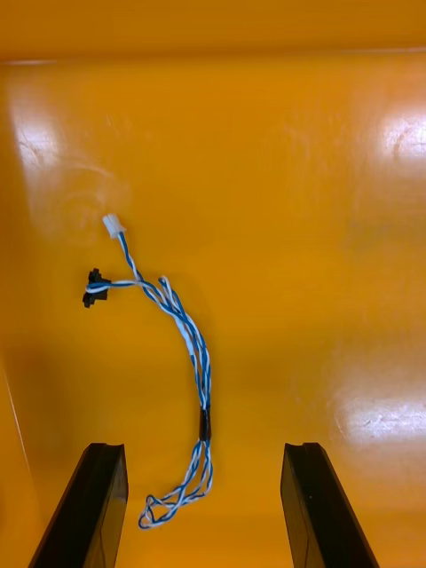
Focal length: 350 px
The 3D distance between the surface at [163, 363] and the surface at [295, 200] comes to 9.0 cm.
From where the picture was taken, the surface at [337, 369] is about 15.9 cm away.
From the lens, the surface at [163, 363] is about 15.8 cm away.
Relative to the camera, the surface at [295, 200] sits at a depth of 13.5 cm.
Looking through the camera, the surface at [54, 121] is about 12.6 cm away.
The straight-line distance between the surface at [69, 61] and the surface at [54, 121] is 2.0 cm.
Along the camera's viewing axis, the surface at [248, 172] is 13.2 cm out.
From the surface at [352, 130] to the surface at [337, 369] it is 10.0 cm.
